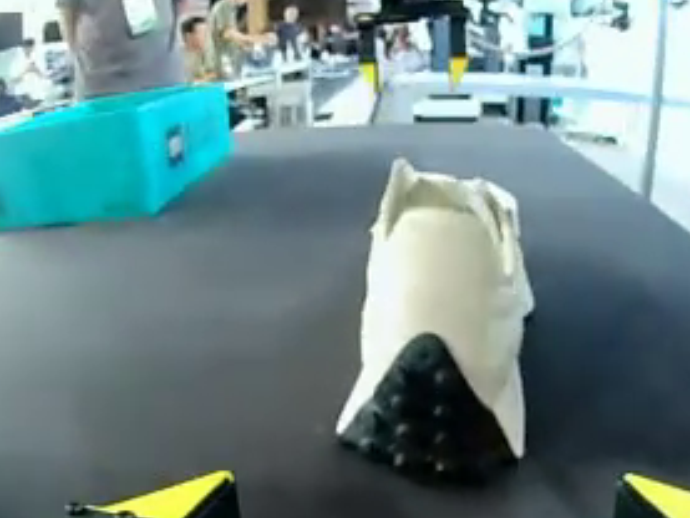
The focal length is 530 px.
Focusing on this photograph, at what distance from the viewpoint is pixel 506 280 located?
212 mm

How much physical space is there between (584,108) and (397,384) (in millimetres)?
4453

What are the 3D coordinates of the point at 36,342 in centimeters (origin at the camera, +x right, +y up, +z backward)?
(-25.1, -6.2, -36.9)

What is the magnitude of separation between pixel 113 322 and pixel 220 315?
0.300ft

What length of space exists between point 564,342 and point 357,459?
0.557 ft

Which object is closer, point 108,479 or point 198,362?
point 108,479

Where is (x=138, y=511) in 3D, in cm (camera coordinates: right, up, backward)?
(-4.0, -4.5, -8.5)

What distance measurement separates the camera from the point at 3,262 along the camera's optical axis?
1.760 ft

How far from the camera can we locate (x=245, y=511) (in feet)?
0.722

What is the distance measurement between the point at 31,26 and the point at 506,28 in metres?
5.070

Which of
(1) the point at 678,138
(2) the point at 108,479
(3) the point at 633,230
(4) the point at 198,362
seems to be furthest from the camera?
(1) the point at 678,138

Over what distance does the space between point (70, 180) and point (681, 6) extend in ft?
13.252

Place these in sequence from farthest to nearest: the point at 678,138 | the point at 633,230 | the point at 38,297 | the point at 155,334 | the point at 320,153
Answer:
the point at 678,138 → the point at 320,153 → the point at 633,230 → the point at 38,297 → the point at 155,334

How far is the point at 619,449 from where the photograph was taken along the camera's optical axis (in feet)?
0.761

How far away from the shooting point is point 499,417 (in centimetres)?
22.1

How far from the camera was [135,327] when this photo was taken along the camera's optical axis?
15.14 inches

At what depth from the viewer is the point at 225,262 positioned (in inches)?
19.33

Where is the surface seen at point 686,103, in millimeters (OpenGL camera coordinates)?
(1532, 747, -1978)

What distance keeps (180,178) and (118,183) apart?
0.401 feet

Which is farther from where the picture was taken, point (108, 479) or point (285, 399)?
point (285, 399)

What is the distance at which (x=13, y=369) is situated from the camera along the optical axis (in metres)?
0.334

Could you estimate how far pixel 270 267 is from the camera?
0.476 metres

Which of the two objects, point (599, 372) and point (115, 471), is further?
point (599, 372)
